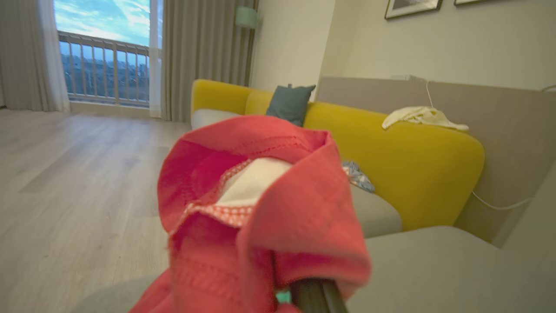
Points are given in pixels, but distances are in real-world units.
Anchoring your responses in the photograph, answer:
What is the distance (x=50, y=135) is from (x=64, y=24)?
5.550ft

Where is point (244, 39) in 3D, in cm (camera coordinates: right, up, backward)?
(-51.1, 181.8, -333.9)

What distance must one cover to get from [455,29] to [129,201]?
2.129 m

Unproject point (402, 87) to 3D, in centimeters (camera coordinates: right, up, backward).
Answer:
(65.3, 36.3, -111.7)

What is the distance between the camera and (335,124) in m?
1.213

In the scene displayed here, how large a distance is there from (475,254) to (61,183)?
1858 mm

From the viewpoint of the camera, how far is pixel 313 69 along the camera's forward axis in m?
1.978

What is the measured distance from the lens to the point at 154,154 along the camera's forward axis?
182.6 cm

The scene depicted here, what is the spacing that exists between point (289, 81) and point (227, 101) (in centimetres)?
80.1

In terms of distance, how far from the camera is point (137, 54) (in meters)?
2.962

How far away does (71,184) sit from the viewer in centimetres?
119.8

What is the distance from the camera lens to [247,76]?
353.4 centimetres

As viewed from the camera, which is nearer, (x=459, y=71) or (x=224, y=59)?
(x=459, y=71)

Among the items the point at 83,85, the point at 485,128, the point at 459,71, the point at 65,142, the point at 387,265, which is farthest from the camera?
the point at 83,85

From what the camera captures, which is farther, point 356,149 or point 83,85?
point 83,85

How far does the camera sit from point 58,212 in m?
0.961

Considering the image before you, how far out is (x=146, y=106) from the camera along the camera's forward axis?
319.4 cm

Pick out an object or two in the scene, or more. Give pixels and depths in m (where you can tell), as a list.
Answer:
- seat (434, 269): 0.468 m
- clothing (260, 217)
